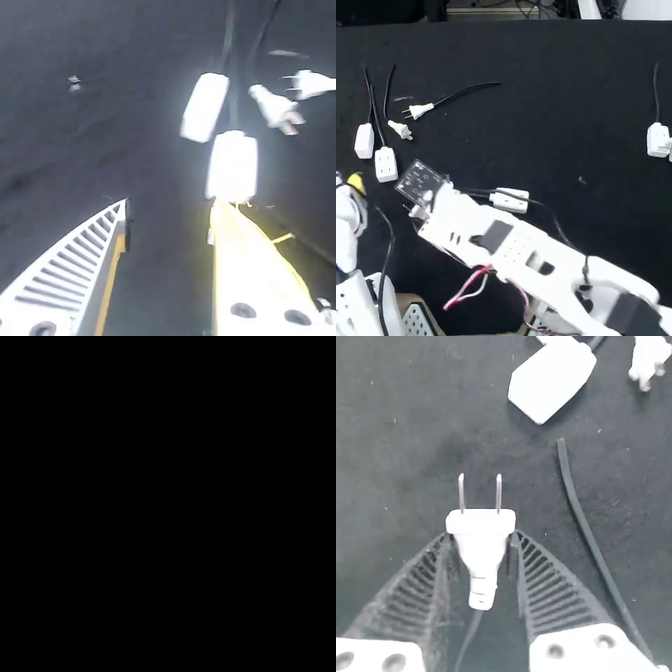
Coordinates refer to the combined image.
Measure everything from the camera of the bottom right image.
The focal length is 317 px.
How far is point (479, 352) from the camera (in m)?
0.21
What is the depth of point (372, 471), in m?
0.19
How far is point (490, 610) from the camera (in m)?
0.17
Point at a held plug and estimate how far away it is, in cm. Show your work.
Position in the image: (480, 523)
Endpoints: (447, 530), (506, 547)
Size in pixels = sqrt((506 - 447)^2 + (547 - 530)^2) = 61 px
Actual size: about 2.3 cm
Depth = focal length * actual size / size in pixels = 317 * 2.3 / 61 = 12.0 cm
